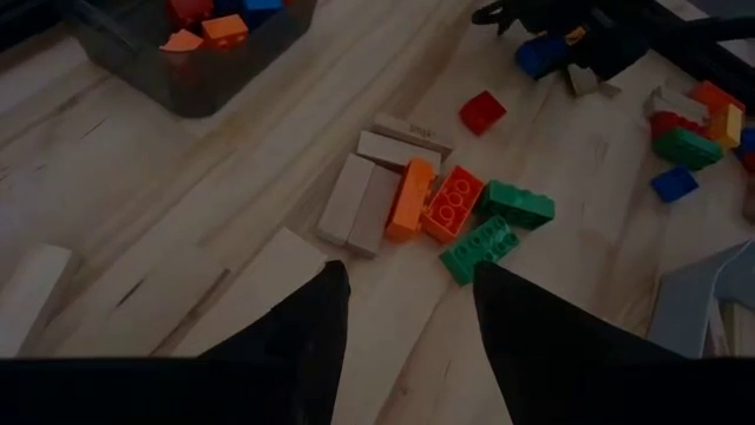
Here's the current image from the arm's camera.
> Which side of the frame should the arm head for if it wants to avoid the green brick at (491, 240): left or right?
left
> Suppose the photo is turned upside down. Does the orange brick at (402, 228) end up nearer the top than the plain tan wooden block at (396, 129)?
yes
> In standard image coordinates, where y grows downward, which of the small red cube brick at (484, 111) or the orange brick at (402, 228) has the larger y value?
the orange brick
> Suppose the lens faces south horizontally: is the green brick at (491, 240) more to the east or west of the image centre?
west
